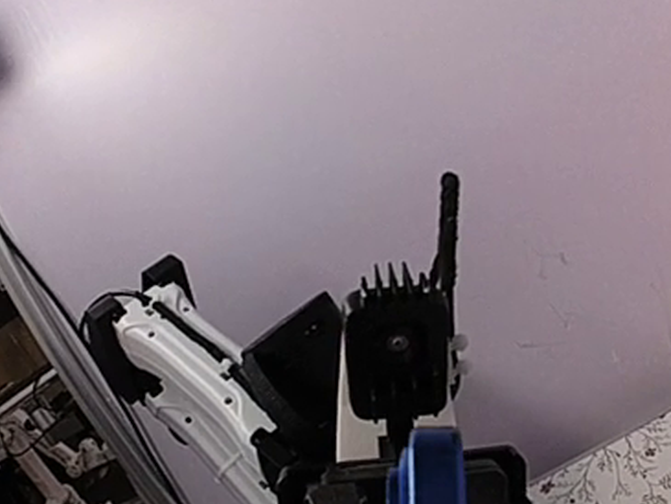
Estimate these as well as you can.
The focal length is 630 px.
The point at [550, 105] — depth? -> It's 65.0 cm away.
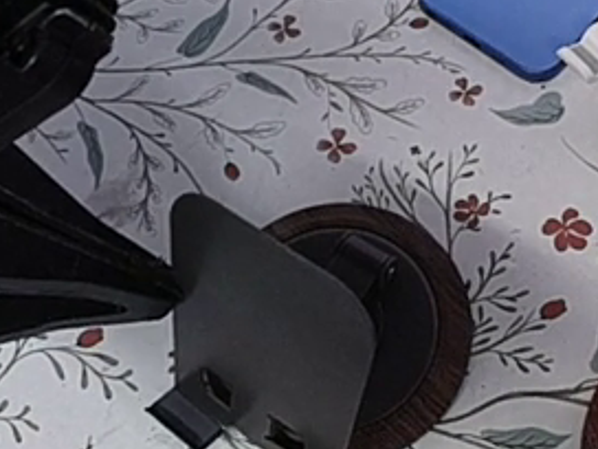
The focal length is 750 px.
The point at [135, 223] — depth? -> It's 29.2 cm away.
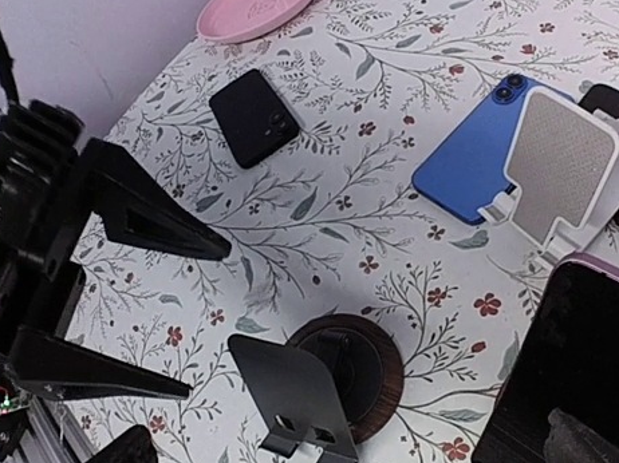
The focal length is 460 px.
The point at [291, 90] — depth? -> It's 47.8 cm away.
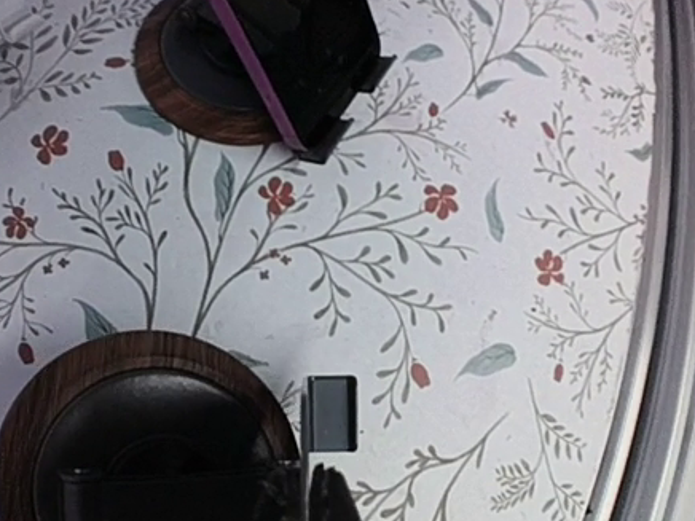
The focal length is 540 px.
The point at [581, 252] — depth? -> It's 25.6 cm away.
